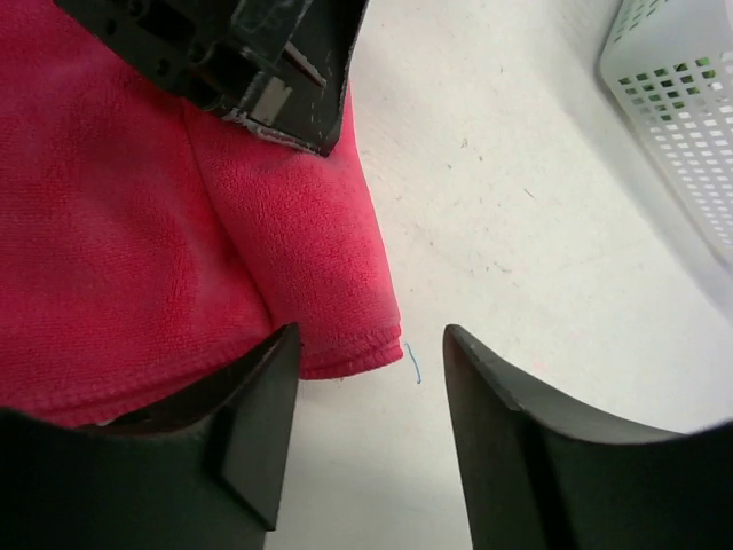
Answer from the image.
Estimate the camera's range to pixel [154, 380]. In inches, please.
Answer: Around 6.3 inches
Tell me the distance from the viewpoint to pixel [378, 146]. In inches, please.
Answer: Around 9.3 inches
Estimate depth: pixel [522, 453]. In inches, please.
Answer: Around 2.9 inches
Pixel [388, 371] is less than 6.1 inches from camera, true? Yes or no?
Answer: No
Which object has the greater depth, pixel [213, 493] or pixel [99, 70]?
Answer: Pixel [99, 70]
depth of pixel [370, 245]
In inches, please.
Answer: Around 7.2 inches
How far does pixel [213, 493] sit from pixel [154, 380] in inches?
Answer: Around 4.0 inches
How much distance lies between pixel [378, 146] and pixel [388, 371], point to point in inches?
Answer: Around 4.7 inches
